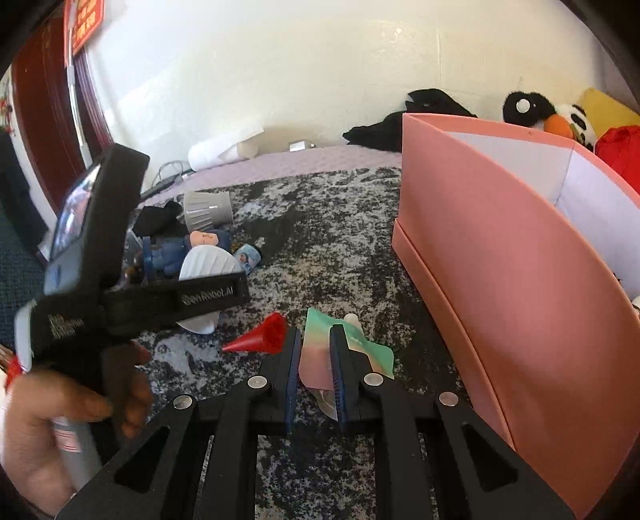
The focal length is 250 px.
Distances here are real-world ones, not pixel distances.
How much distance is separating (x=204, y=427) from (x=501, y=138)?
9.97 inches

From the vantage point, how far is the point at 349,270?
8.24 inches

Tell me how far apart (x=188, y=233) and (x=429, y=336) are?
293 mm

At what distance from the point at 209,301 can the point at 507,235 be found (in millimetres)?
163

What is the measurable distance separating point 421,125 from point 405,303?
0.127 m

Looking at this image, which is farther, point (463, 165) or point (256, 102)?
point (256, 102)

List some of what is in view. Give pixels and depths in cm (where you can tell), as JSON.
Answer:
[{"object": "pastel pouch", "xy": [315, 352]}, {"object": "pink box", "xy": [499, 288], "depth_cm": 9.0}]

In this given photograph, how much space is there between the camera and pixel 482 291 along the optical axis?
104 mm

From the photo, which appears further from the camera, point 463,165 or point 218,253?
point 218,253

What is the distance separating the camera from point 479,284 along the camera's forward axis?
0.106 m

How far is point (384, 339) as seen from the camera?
0.162 m

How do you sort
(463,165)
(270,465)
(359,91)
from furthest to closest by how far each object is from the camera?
(359,91)
(270,465)
(463,165)

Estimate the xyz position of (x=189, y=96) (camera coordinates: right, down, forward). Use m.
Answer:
(-0.335, -0.470, 0.468)

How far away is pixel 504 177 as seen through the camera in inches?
2.73

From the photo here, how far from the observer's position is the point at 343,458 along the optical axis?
112 mm

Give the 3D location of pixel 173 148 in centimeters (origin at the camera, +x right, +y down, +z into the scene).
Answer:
(-42.7, -37.6, 58.5)

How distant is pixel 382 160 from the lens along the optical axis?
1.145ft

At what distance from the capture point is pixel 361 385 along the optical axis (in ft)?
0.247
